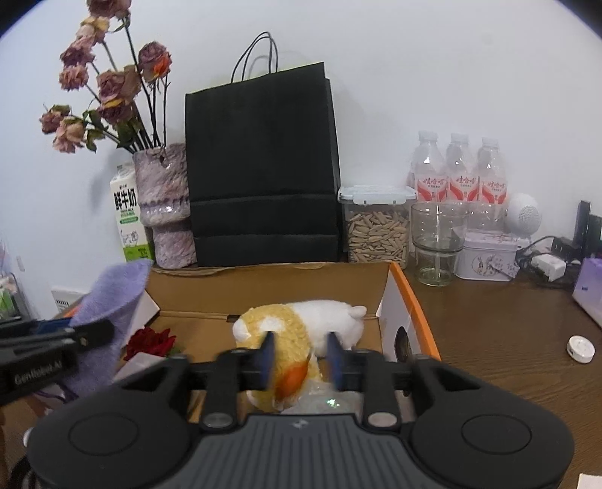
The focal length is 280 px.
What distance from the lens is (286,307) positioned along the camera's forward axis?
0.244 m

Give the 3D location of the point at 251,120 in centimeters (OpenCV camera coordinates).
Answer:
(-7.8, -23.7, 38.7)

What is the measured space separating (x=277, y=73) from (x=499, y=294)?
467 millimetres

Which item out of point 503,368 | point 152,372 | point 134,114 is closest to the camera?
point 152,372

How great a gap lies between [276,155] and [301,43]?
0.855ft

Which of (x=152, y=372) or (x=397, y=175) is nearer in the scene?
(x=152, y=372)

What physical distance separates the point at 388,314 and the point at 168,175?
434 mm

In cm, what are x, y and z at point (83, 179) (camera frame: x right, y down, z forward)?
(-67.0, -28.2, 63.0)

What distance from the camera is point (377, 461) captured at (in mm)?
43

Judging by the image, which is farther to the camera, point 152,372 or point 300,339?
point 300,339

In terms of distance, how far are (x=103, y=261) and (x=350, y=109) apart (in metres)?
0.818

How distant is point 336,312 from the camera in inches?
9.76

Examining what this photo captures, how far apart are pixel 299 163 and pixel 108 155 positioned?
579 mm

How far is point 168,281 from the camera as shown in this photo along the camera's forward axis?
0.330 meters

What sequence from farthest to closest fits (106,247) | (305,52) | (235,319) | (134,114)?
(106,247) → (305,52) → (134,114) → (235,319)

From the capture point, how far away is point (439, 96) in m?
0.393

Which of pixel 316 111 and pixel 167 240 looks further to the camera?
pixel 167 240

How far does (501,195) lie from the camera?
15.42 inches

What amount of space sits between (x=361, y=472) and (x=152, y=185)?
532 mm

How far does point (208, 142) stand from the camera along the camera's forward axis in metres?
0.414

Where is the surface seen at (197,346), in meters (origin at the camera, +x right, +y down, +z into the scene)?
(-0.116, 0.083, 0.289)

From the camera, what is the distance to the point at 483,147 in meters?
0.396

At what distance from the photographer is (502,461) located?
0.034 meters
